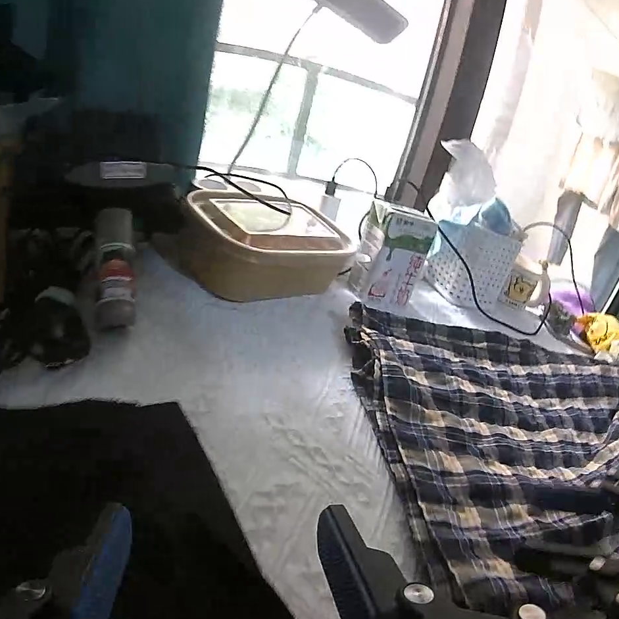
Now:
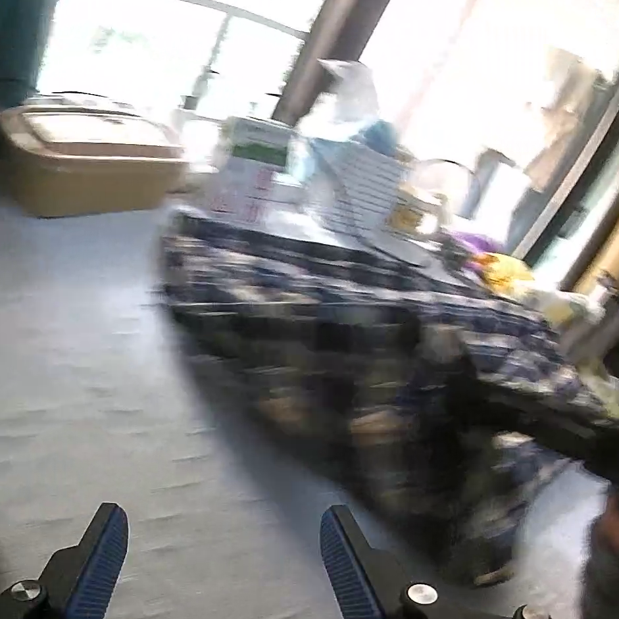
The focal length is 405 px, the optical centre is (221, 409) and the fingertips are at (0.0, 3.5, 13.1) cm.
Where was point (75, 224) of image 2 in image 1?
[258, 308]
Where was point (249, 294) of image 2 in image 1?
[424, 380]
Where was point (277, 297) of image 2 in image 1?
[443, 380]
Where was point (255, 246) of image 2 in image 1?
[413, 332]
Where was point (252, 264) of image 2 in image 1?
[417, 350]
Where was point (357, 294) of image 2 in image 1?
[496, 372]
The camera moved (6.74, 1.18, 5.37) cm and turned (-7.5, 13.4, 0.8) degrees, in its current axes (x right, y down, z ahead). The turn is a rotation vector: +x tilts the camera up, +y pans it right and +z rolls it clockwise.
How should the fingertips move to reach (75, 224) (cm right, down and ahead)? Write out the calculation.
In image 1: (258, 308)
Lens distortion: too large to triangulate
Depth ≈ 27.2 cm
Right of the camera ≈ -11.1 cm
Down from the camera ≈ -14.1 cm
Offset = (right, down, depth) - fingertips = (-11.1, -14.1, 27.2) - (0.0, 3.5, 13.1) = (-11.1, -17.6, 14.1) cm
Between the fingers? no
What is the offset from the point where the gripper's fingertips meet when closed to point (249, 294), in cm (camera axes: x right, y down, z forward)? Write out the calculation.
In image 1: (424, 380)
Lens distortion: too large to triangulate
Depth ≈ 25.8 cm
Right of the camera ≈ 1.8 cm
Down from the camera ≈ -7.5 cm
Offset = (right, down, depth) - fingertips = (1.8, -7.5, 25.8) - (0.0, 3.5, 13.1) = (1.8, -11.0, 12.7) cm
Between the fingers? no
